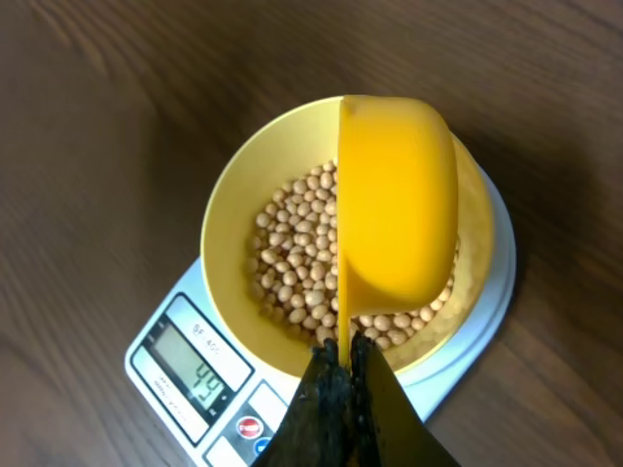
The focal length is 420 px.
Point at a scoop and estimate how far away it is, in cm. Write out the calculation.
Position in the image: (397, 164)
Edges: (339, 230), (456, 230)
Span in the image = 456 - 339 = 117 px
Physical span ≈ 2.8 cm
Depth = focal length * physical span / span in the image = 420 * 2.8 / 117 = 10.1 cm
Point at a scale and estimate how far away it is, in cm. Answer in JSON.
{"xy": [218, 396], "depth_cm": 22.9}
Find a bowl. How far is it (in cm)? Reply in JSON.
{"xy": [293, 144], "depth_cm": 20.1}
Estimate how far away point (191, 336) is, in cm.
24.1
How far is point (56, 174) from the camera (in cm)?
33.2
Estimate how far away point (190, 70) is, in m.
0.327
